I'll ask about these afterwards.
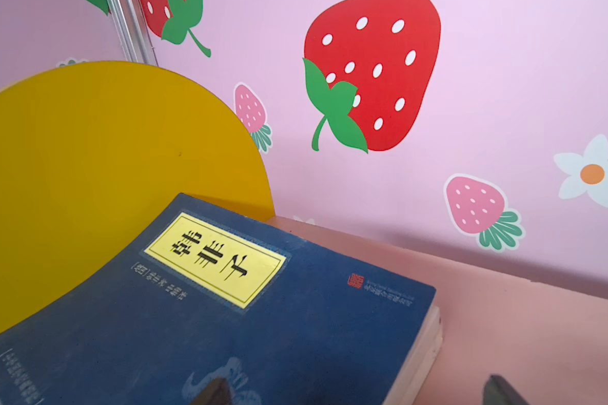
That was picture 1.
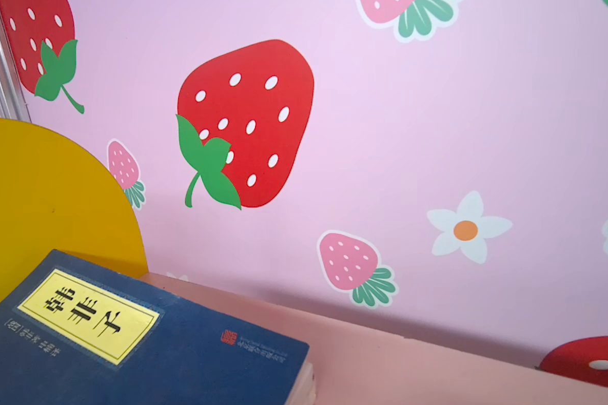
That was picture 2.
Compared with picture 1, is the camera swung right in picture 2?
yes
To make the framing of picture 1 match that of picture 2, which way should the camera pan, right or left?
right
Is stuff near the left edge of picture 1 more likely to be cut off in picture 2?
yes
